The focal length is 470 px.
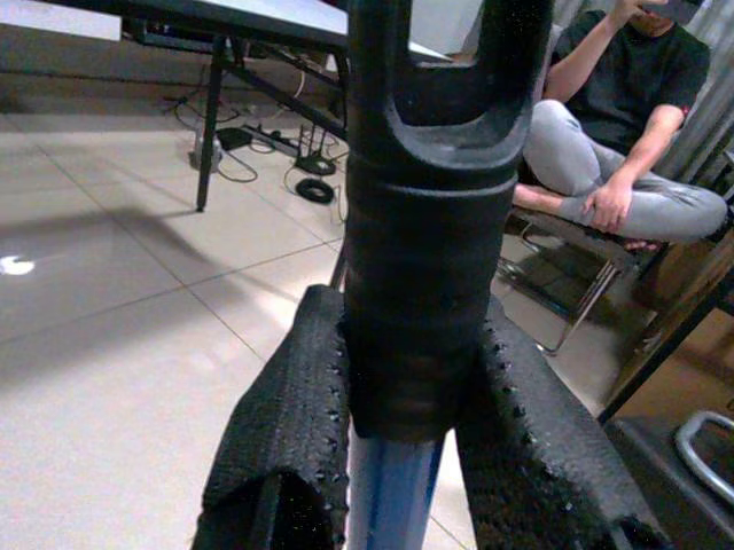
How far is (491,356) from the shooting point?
0.076 m

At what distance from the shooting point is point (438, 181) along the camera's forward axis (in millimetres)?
58

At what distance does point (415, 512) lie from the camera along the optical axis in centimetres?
10.6

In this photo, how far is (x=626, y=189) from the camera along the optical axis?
117.9 cm

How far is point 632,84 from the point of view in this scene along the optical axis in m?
1.312

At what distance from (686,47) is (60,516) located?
5.727 ft

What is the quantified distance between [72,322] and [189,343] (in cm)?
22.6

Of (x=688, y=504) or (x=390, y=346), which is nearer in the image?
(x=390, y=346)

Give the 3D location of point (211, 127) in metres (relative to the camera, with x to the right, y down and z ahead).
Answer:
(-0.430, -0.392, 1.279)

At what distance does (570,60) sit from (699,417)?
94.5cm

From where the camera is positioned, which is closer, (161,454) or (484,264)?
(484,264)

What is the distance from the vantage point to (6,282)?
953 mm

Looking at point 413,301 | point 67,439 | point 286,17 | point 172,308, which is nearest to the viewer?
point 413,301

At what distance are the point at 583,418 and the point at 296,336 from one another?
0.158 feet

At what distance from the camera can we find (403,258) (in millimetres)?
62

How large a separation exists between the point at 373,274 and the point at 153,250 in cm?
125.3

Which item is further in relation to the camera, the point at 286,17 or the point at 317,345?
the point at 286,17

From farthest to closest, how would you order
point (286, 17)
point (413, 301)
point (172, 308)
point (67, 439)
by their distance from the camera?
point (172, 308), point (67, 439), point (286, 17), point (413, 301)

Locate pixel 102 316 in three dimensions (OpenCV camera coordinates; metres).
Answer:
(-0.549, 0.098, 0.960)

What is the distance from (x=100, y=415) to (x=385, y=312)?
2.924ft

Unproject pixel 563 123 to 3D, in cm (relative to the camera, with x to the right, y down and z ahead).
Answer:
(49.2, -36.7, 116.1)

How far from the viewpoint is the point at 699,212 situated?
1.086m

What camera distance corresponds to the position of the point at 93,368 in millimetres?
859
